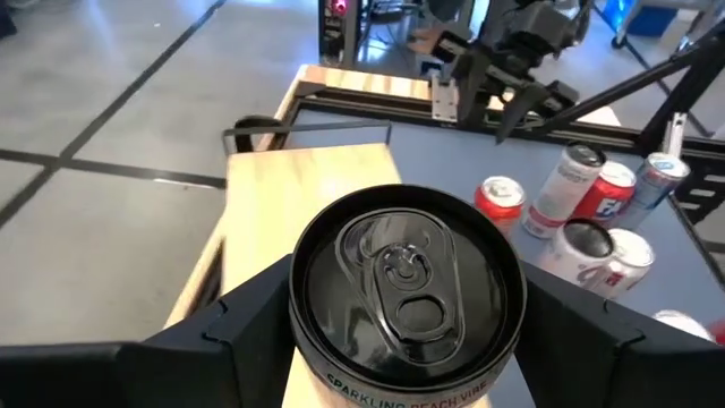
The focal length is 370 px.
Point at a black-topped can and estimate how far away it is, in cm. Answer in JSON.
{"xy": [409, 283], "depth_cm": 8.9}
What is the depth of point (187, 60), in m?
2.557
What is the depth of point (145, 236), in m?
1.482
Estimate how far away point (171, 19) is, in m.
3.012
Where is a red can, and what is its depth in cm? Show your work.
Position in the image: (500, 198)
Edge pixels: (484, 181), (519, 217)
Size in the image = sqrt((519 - 484)^2 + (217 - 181)^2) = 50 px
True size ≈ 6.4 cm
Distance from the camera = focal length * true size / size in the image = 370 * 6.4 / 50 = 47.4 cm
